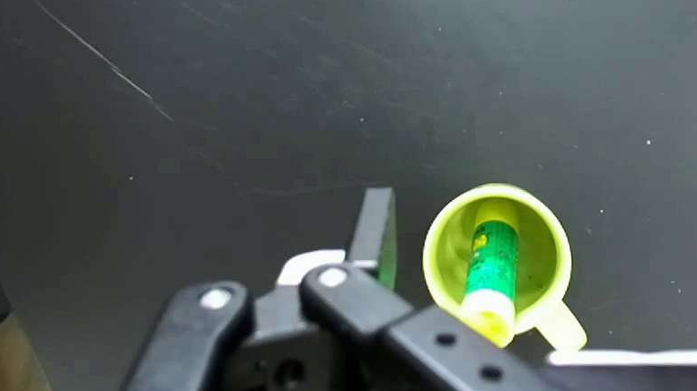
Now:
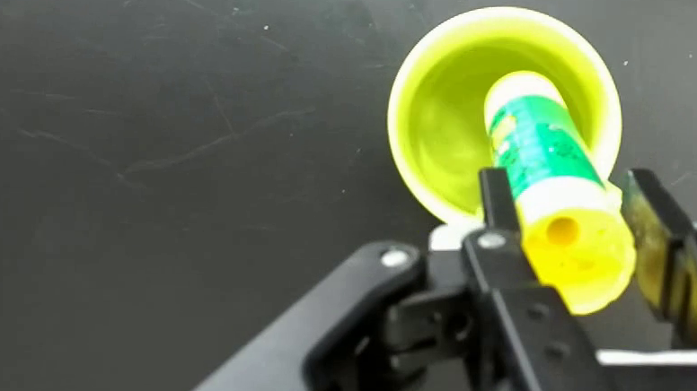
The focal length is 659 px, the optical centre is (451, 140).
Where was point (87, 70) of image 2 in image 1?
[237, 116]
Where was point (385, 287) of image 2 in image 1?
on the gripper
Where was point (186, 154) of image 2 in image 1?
[288, 191]
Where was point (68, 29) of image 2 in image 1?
[231, 85]
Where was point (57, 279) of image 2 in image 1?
[186, 249]
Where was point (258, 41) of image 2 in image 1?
[354, 127]
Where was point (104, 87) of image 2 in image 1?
[245, 131]
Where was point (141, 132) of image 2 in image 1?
[262, 168]
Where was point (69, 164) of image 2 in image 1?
[211, 176]
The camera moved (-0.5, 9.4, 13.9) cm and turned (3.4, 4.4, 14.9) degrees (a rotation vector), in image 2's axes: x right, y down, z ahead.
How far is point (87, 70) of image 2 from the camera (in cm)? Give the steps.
Same point in image 1: (237, 116)
Lens distortion: small
With the camera's turn undone = (237, 116) rotated by (-3.4, -4.4, -14.9) degrees = (186, 219)
Disparity in y = 219 - 70 = 149 px
Pixels from centre = 219 - 140 = 79 px
Depth = (focal length · move down - pixels from centre · move ahead) / disparity = (659 · 9.4 - 79 · 13.9) / 149 = (6194.6 - 1098.1) / 149 = 5096.5 / 149 = 34.2 cm
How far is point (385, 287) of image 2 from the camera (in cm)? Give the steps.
Same point in image 1: it moves with the camera, so can't triangulate
Depth ≈ 11.2 cm
